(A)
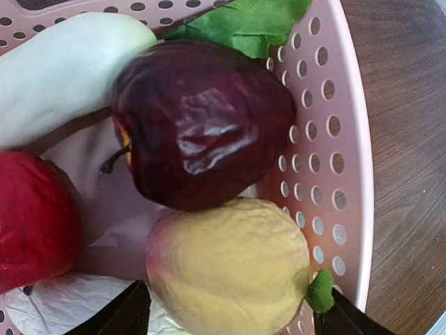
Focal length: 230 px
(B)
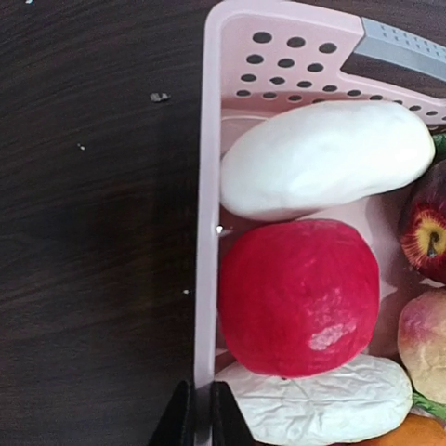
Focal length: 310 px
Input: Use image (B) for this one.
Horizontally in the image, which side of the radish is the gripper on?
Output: Left
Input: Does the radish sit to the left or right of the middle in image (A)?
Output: Left
